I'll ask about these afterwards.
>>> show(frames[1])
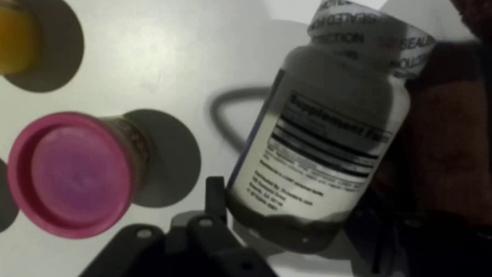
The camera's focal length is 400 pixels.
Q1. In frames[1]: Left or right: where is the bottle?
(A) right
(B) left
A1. (A) right

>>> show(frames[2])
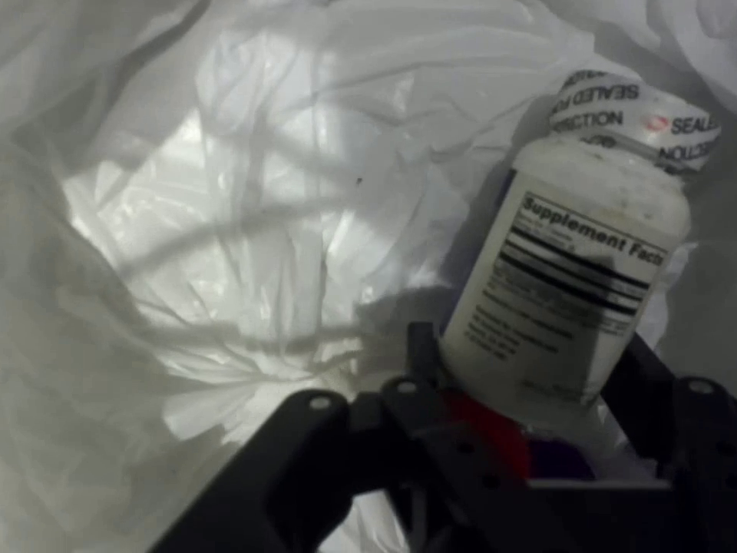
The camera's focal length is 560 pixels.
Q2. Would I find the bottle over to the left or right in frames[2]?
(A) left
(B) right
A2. (B) right

